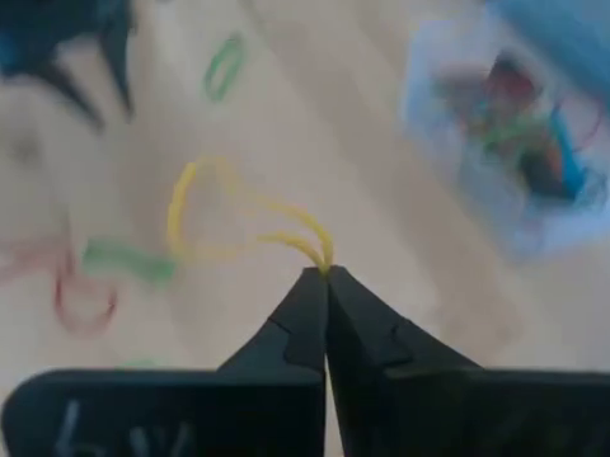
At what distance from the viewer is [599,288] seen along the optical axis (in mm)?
333

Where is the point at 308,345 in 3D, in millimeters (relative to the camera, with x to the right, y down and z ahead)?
(0, 19, 68)

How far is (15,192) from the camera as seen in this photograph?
0.33m

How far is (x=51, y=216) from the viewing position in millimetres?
324

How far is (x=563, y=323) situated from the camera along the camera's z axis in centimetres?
32.0

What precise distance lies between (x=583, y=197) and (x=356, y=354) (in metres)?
0.37

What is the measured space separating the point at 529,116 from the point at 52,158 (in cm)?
41.8

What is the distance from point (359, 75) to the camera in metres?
0.41

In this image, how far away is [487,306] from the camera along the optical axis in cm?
32.1

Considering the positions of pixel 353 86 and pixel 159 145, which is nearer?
pixel 159 145

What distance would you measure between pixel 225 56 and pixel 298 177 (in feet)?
0.51

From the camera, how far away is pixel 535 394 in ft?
0.12

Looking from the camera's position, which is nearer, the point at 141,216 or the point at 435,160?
the point at 141,216

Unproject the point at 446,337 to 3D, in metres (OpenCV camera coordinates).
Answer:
(0.103, 0.080, 0.310)

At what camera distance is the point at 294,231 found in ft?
1.10

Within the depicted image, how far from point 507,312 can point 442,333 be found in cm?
5.4

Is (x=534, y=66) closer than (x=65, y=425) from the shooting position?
No

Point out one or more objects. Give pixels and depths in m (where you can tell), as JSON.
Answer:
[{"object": "yellow rubber band", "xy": [233, 222]}, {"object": "bin", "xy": [519, 133], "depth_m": 0.357}]
